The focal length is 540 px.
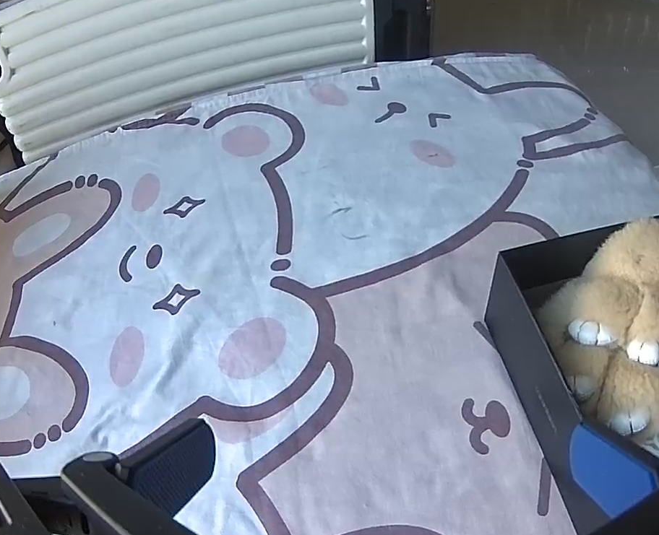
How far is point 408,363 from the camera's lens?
1.106 ft

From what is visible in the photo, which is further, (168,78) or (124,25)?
(168,78)

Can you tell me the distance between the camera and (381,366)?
33.8 cm

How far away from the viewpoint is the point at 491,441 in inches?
11.68

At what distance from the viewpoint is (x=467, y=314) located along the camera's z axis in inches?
14.01

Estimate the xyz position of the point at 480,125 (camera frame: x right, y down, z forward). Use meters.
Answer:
(0.144, -0.139, 0.494)

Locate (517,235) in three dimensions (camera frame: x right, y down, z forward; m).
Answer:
(0.143, -0.025, 0.397)

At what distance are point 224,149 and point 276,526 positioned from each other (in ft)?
1.15

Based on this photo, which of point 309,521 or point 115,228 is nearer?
point 309,521

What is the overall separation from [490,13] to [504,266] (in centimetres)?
99.1

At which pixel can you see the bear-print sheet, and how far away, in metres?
(250, 242), 0.422 metres

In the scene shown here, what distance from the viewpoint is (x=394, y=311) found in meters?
0.36

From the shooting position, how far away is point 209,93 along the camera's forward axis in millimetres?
559

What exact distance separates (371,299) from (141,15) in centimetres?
36.2

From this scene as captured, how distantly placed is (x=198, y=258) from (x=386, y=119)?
22.9 cm

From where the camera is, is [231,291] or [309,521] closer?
[309,521]

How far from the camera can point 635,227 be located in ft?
0.96

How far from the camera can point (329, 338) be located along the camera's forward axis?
1.168ft
